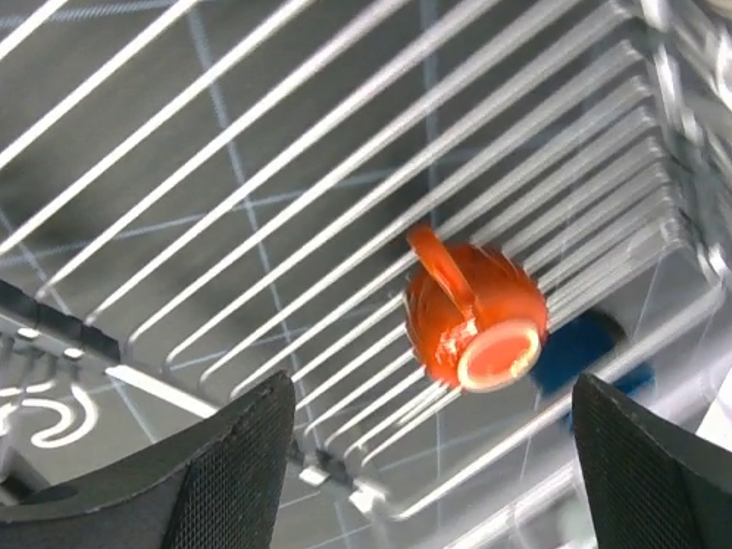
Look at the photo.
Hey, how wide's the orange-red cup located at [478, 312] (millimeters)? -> 80 millimeters
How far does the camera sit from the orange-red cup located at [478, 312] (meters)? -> 0.304 meters
